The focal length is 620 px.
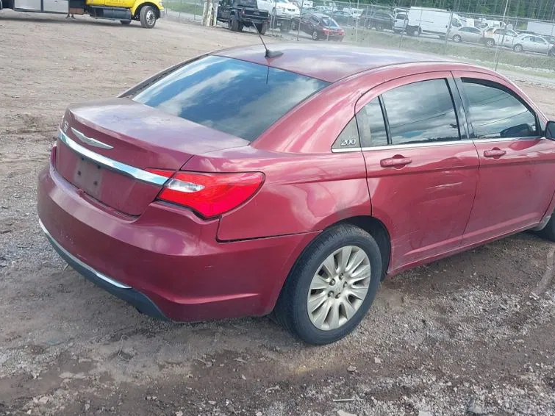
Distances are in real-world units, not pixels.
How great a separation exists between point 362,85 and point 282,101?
499 mm

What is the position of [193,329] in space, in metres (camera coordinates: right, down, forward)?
(-0.50, 0.73, 3.74)

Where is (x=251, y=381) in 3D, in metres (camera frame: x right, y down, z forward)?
(-0.13, 0.92, 3.28)

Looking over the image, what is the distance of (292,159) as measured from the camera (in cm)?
320

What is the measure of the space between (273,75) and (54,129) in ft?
17.0

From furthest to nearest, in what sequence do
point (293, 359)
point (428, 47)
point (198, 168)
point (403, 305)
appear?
point (428, 47) > point (403, 305) > point (293, 359) > point (198, 168)

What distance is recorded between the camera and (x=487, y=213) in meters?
4.40

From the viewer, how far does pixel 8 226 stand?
4977 millimetres

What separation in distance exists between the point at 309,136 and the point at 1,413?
1985 mm

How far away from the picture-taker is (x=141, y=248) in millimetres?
3021

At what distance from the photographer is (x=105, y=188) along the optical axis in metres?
3.24

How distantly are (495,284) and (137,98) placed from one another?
2958 millimetres

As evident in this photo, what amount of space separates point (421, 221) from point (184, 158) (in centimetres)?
166

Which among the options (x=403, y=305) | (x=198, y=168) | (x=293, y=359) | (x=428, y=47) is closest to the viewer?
(x=198, y=168)

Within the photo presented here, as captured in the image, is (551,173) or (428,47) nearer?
(551,173)

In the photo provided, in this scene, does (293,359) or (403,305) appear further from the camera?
(403,305)

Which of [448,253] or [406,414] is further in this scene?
[448,253]

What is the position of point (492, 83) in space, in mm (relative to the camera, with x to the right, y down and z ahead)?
(1590, -921, 4439)

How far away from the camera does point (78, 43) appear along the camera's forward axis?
17786 millimetres

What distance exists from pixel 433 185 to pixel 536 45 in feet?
95.3

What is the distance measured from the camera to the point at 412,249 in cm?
395

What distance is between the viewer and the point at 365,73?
3723 mm

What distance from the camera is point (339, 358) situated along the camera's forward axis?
356 cm
